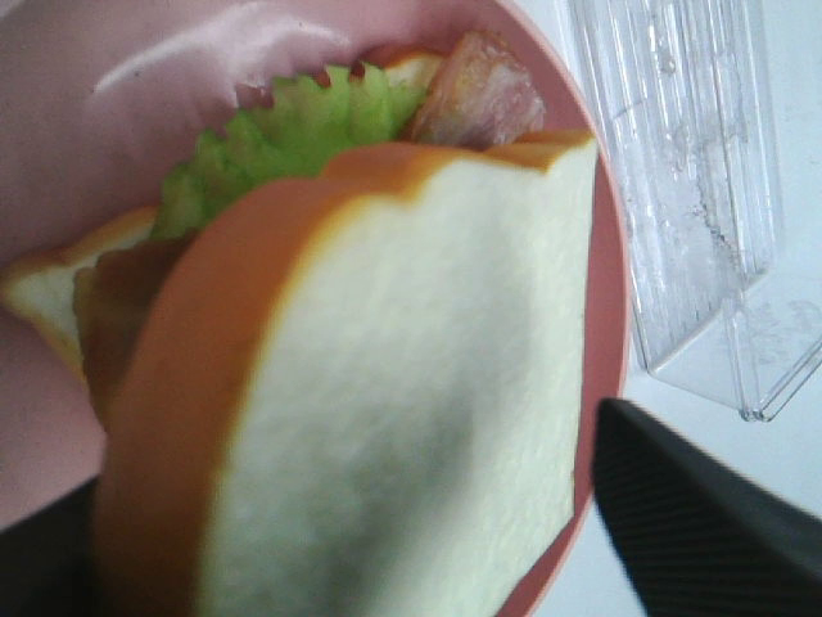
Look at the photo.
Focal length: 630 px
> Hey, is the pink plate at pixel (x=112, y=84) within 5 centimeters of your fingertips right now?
no
